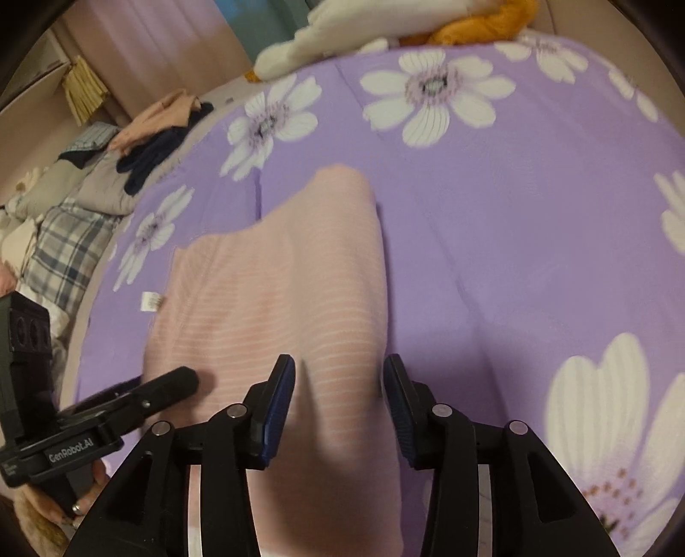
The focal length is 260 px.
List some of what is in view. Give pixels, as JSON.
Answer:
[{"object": "plaid blanket", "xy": [64, 249]}]

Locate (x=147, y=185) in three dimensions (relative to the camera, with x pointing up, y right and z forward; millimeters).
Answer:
(312, -555, 557)

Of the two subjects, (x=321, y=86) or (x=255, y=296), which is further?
(x=321, y=86)

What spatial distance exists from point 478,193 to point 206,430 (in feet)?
0.78

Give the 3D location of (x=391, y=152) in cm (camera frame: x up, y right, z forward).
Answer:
(15.9, 5.6, 26.2)

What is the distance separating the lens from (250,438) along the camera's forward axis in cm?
6.9

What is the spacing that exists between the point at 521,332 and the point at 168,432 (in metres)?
0.18

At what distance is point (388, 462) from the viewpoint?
0.10 meters

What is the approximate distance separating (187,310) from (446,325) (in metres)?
0.18

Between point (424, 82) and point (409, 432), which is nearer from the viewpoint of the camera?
point (409, 432)

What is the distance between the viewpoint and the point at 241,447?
65 mm

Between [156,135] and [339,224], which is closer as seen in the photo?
[339,224]

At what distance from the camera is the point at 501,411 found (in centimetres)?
11.3

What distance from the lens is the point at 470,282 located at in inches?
6.24

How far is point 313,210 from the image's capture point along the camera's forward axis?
178 mm

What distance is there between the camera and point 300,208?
0.629ft

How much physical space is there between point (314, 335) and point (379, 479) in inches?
3.01

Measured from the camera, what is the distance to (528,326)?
12.9 centimetres
